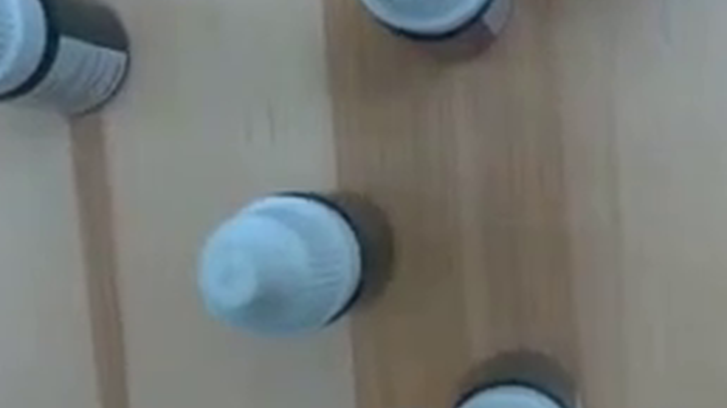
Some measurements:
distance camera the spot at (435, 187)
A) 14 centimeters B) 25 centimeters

A) 14 centimeters

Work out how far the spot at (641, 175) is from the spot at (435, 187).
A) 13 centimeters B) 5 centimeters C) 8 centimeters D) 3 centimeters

D) 3 centimeters

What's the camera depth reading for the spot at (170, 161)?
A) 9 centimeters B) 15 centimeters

B) 15 centimeters

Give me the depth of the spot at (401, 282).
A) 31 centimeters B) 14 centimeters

B) 14 centimeters

